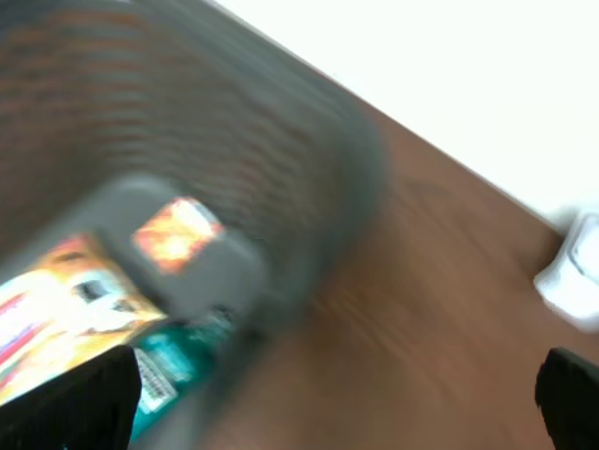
Camera distance of point (5, 335)?
41.5 centimetres
point (28, 186) further from lens than point (323, 326)
Write 1 for yes and 0 for no.
0
How far is point (45, 155) from me, looking through this camera?
42.4 centimetres
the camera and point (392, 93) more than 40 centimetres apart? Write 1 for yes and 0 for no.
1
What's the as-the-crow-flies distance from point (45, 155) to point (392, 93)?
46.7 centimetres
Work out how far point (579, 72) is from the camera's viewpoint.
45.7 centimetres
how far away is point (130, 207) from the camera in this shot
49.7 centimetres
